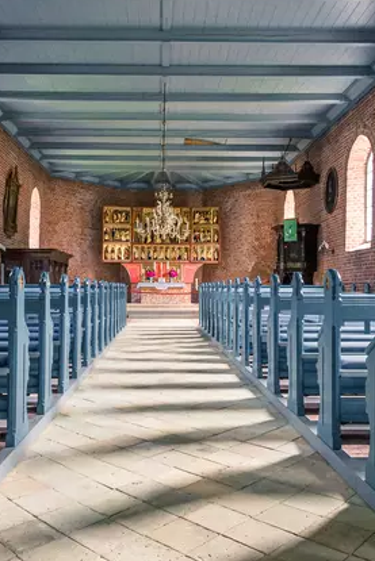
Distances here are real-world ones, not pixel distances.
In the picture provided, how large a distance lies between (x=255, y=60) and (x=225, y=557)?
8.51 m

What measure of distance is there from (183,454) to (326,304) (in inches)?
43.1

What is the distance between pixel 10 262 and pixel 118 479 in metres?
10.1

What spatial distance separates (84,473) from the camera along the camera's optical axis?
2.60 m

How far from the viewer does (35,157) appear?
14.7 meters

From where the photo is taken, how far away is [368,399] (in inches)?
90.6

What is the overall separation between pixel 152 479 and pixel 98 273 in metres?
16.5

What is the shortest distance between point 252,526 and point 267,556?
0.22 metres

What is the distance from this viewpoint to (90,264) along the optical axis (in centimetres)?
1850

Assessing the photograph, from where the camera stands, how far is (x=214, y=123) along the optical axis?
40.1 ft

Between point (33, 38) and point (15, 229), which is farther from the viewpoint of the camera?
point (15, 229)

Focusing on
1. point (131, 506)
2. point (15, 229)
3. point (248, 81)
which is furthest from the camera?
point (15, 229)

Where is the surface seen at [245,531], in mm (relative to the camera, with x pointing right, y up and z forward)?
(211, -925, 2007)

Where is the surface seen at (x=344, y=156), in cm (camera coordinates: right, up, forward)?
(312, 249, 1083)

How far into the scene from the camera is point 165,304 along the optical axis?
18.2 metres

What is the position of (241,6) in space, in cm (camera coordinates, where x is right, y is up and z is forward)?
(71, 364, 711)

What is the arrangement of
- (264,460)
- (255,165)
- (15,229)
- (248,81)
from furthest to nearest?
1. (255,165)
2. (15,229)
3. (248,81)
4. (264,460)

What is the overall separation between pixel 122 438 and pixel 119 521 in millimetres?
1101

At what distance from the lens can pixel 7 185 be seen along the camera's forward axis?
11956 millimetres

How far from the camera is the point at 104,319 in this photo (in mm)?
7291

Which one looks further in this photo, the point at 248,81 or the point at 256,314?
the point at 248,81

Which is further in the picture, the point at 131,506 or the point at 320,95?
the point at 320,95

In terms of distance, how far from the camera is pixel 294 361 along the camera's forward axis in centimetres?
350
